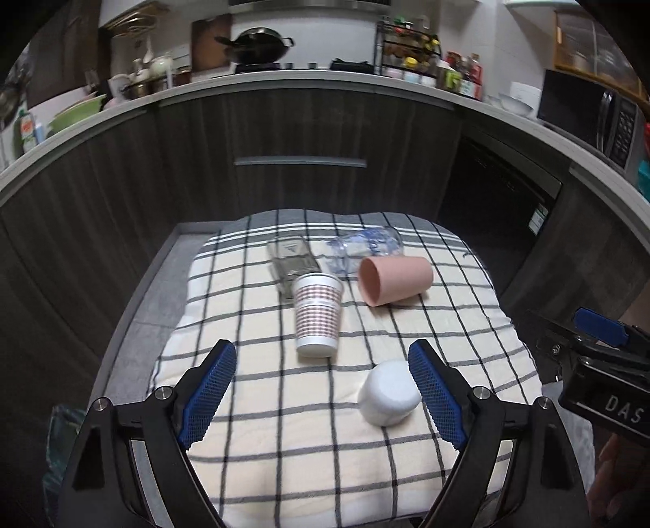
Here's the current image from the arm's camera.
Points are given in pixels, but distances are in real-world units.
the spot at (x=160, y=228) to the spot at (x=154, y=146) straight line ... 423mm.
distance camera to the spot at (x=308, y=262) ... 368mm.
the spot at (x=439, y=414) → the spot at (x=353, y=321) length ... 287mm.
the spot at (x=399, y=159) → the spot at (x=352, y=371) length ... 1005mm.
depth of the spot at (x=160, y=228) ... 1055mm.
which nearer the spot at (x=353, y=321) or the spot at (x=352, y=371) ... The spot at (x=352, y=371).
